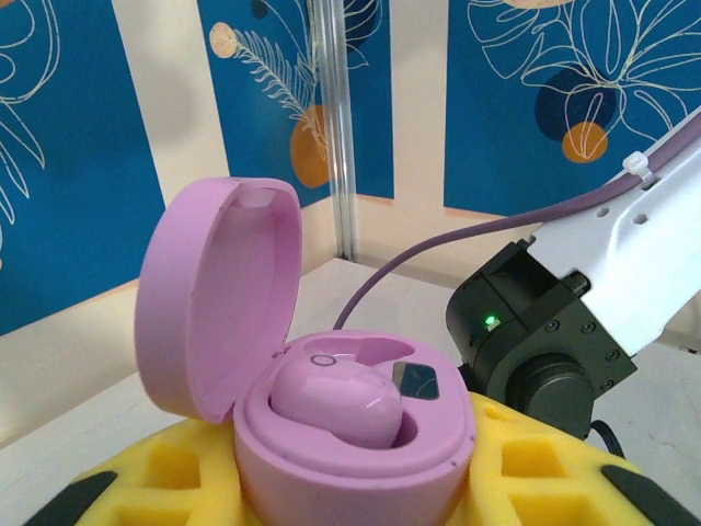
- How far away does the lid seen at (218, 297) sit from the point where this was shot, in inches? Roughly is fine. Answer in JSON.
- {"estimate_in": 3}
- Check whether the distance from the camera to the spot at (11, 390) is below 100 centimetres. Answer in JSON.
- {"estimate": true}
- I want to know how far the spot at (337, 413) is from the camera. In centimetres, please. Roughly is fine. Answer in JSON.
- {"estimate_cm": 7}
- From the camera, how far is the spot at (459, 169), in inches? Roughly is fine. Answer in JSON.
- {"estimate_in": 31}
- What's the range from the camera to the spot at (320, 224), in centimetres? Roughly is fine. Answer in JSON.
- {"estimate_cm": 94}
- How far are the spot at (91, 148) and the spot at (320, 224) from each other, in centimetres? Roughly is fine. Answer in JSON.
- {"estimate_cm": 48}
